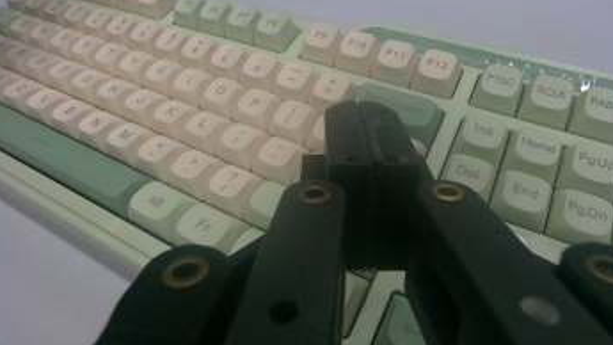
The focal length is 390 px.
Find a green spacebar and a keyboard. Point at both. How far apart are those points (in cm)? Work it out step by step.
Green spacebar: at (91, 173), depth ≈ 15.7 cm
Keyboard: at (146, 93), depth ≈ 18.0 cm
Offset in the image plane ≈ 3.7 cm
Depth offset = 18.0 − 15.7 = 2.3 cm
Total distance = √(offset in the image plane² + depth offset²) = √(3.7² + 2.3²) = 4.4 cm
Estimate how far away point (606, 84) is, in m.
0.160
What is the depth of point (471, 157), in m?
0.139
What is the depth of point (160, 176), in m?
0.154
